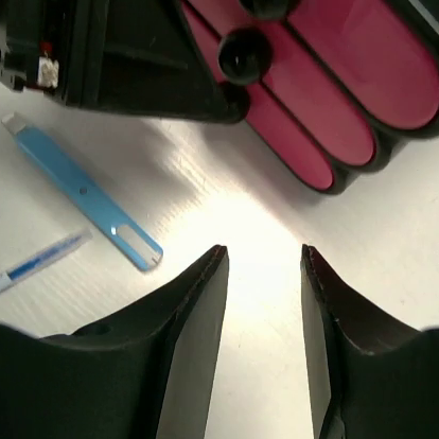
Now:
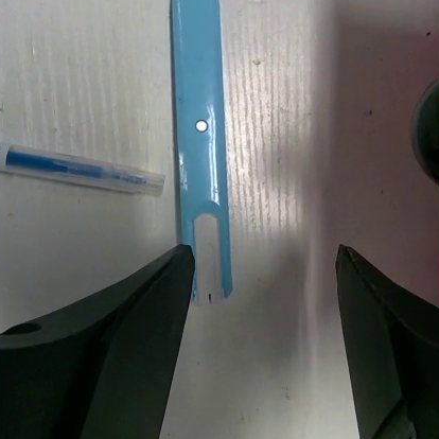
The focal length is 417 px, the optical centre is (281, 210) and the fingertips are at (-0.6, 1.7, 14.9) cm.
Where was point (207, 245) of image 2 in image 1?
[132, 238]
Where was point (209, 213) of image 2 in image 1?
[121, 224]
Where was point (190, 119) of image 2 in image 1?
[75, 192]
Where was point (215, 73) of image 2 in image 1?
[70, 164]
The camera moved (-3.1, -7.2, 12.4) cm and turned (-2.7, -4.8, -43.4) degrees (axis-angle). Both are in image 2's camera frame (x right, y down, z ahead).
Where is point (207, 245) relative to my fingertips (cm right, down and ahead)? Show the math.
Same point in image 1: (132, 238)
Lens distortion: small
Corrected for the turn = (132, 238) rotated by (2.7, 4.8, 43.4) degrees = (195, 124)
Disparity in y = 124 - 245 = -121 px
Pixels from centre = 124 - 210 = -86 px
Depth = (focal length · move down - pixels from centre · move ahead) / disparity = (417 · (-7.2) - (-86) · 12.4) / (-121) = (-3002.4 - (-1066.4)) / (-121) = -1936 / (-121) = 16.0 cm
Right of the camera = (x - centre x) · depth / focal length = (207 - 281) · 16.0 / 417 = -2.8 cm
Down from the camera = (y - centre y) · depth / focal length = (245 - 210) · 16.0 / 417 = 1.3 cm
Offset = (right, down, depth) - fingertips = (-2.8, 1.3, 16.0) - (-0.6, 1.7, 14.9) = (-2.2, -0.4, 1.1) cm
Is that point where the fingertips would close? maybe
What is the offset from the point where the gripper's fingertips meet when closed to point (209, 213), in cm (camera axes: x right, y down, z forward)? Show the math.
Same point in image 1: (121, 224)
Lens distortion: small
Corrected for the turn = (121, 224) rotated by (2.7, 4.8, 43.4) degrees = (196, 107)
Disparity in y = 107 - 213 = -106 px
Pixels from centre = 107 - 210 = -103 px
Depth = (focal length · move down - pixels from centre · move ahead) / disparity = (417 · (-7.2) - (-103) · 12.4) / (-106) = (-3002.4 - (-1277.2)) / (-106) = -1725.2 / (-106) = 16.3 cm
Right of the camera = (x - centre x) · depth / focal length = (209 - 281) · 16.3 / 417 = -2.8 cm
Down from the camera = (y - centre y) · depth / focal length = (213 - 210) · 16.3 / 417 = 0.1 cm
Offset = (right, down, depth) - fingertips = (-2.8, 0.1, 16.3) - (-0.6, 1.7, 14.9) = (-2.2, -1.6, 1.4) cm
Is that point where the fingertips would close? no
